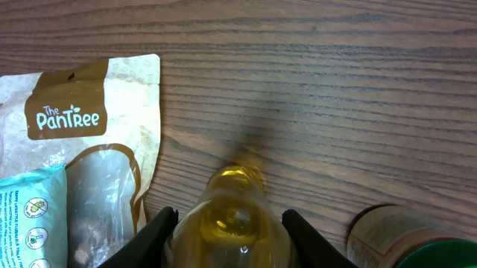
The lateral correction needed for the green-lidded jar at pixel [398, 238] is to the right.
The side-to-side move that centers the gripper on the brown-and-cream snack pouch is 12.7 cm left.
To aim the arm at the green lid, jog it 9.7 cm right and 2.4 cm down.
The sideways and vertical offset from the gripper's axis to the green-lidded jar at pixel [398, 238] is 8.9 cm right and 3.7 cm down.
